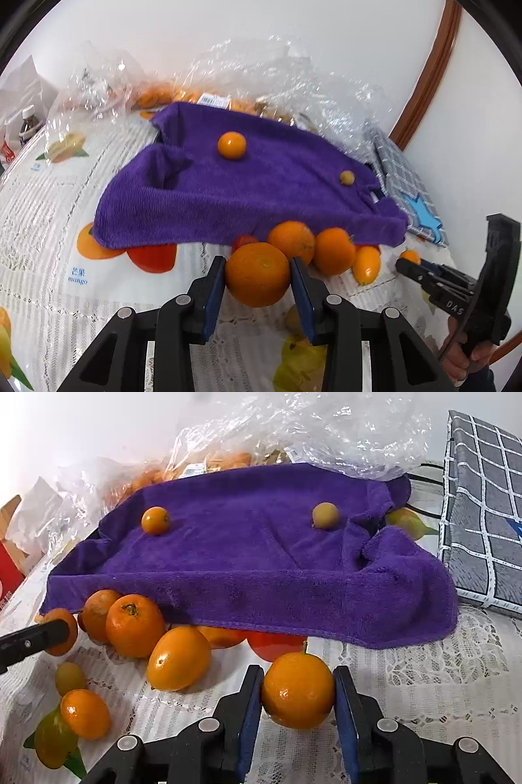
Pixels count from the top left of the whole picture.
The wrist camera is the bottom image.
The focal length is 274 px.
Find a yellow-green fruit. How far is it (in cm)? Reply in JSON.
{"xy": [325, 515], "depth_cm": 22.6}
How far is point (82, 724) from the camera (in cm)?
11.0
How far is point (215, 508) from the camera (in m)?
0.30
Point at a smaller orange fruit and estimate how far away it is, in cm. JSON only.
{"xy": [298, 695], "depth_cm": 9.9}
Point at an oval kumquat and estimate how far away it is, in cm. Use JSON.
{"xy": [179, 657], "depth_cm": 13.4}
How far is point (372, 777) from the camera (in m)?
0.06
